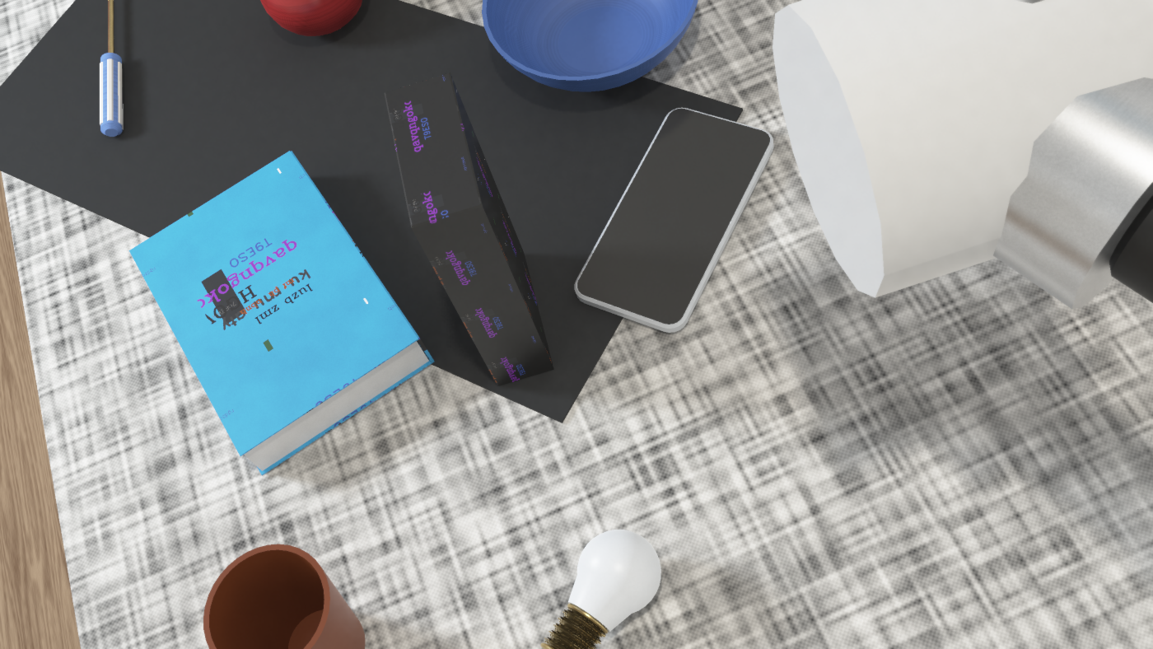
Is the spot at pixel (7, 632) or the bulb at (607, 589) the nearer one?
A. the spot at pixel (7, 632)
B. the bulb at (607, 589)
B
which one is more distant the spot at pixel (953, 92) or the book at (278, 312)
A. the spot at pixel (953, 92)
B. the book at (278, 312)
B
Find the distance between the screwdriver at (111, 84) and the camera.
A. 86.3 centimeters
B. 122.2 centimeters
A
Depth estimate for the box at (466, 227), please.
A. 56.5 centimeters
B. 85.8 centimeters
A
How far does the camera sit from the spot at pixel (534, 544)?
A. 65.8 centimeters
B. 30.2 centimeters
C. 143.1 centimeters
A
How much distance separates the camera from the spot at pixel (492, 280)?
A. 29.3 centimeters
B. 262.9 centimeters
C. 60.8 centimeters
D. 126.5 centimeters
C
